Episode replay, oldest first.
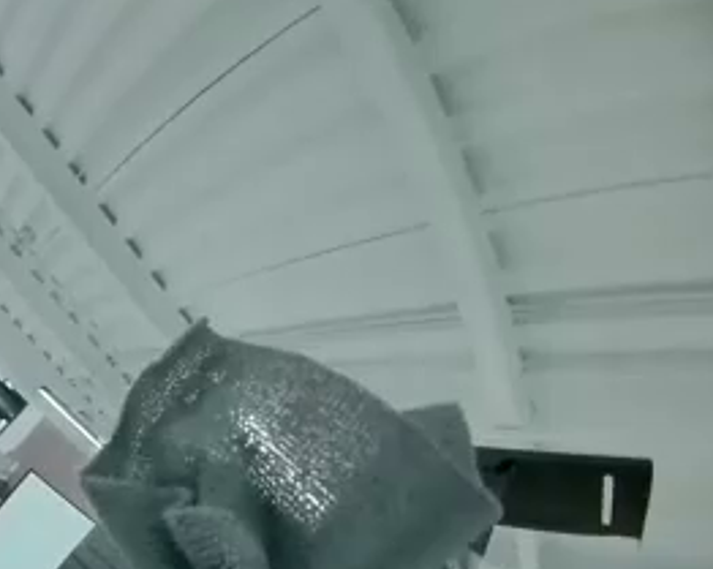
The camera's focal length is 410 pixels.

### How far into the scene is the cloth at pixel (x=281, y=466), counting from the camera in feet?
0.3

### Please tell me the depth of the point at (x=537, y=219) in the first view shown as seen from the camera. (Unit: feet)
4.3

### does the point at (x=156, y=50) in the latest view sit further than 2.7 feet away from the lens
yes

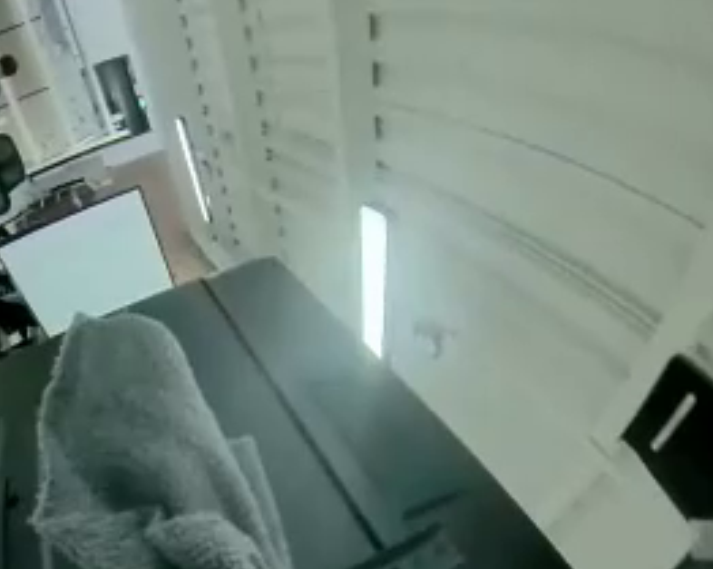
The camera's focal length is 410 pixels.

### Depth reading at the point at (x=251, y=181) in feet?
12.2

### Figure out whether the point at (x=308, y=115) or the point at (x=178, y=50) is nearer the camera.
point at (x=308, y=115)

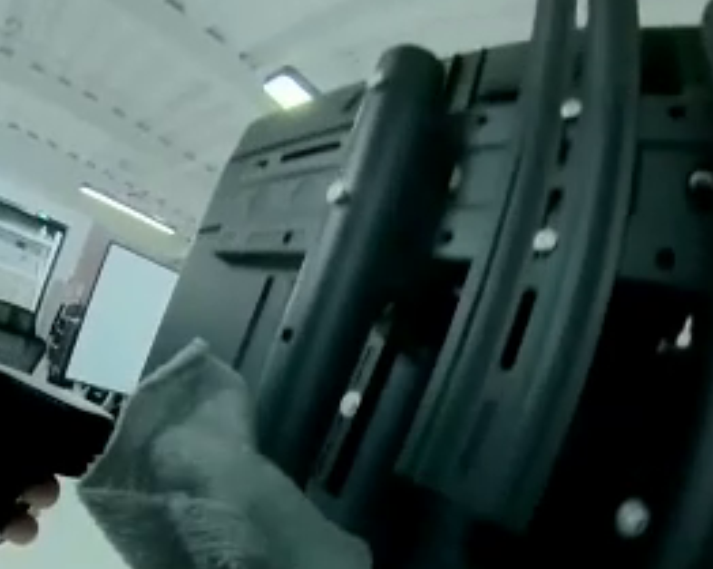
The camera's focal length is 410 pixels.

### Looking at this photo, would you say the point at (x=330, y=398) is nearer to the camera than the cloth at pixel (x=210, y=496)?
no

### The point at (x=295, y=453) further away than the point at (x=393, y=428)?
no

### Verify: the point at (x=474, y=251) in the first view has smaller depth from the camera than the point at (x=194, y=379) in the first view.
no

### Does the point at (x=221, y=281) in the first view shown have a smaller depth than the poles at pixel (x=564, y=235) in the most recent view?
no

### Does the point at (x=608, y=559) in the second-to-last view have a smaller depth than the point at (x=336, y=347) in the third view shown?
no

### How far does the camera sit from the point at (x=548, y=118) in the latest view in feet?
0.8

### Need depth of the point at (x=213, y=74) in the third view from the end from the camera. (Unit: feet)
4.5

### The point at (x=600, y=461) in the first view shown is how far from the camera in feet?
0.8

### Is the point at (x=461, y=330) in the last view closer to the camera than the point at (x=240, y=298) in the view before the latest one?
yes

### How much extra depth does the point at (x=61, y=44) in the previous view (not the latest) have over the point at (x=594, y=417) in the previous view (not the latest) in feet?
6.1

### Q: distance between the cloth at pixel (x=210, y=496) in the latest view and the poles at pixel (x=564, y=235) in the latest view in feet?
0.7

